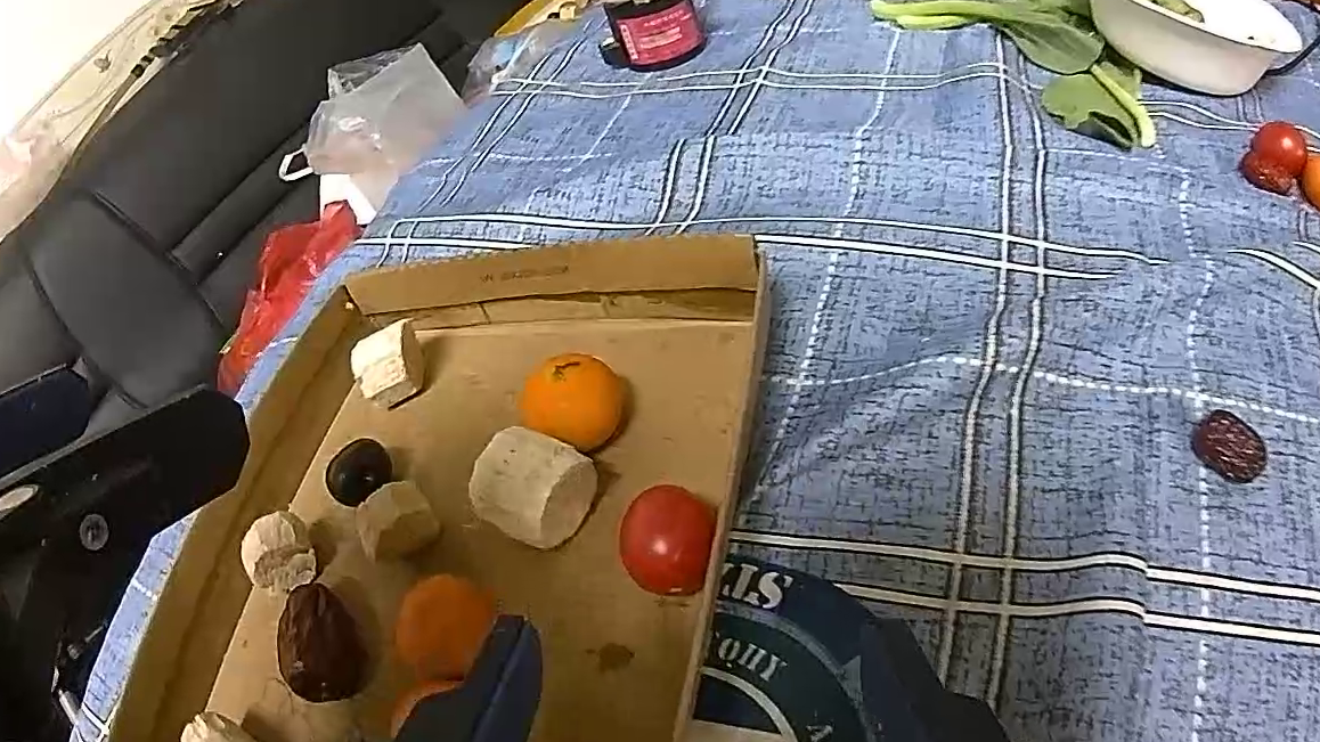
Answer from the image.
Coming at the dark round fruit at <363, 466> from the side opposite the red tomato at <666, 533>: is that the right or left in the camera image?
Left
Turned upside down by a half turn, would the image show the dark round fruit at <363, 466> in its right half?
Yes
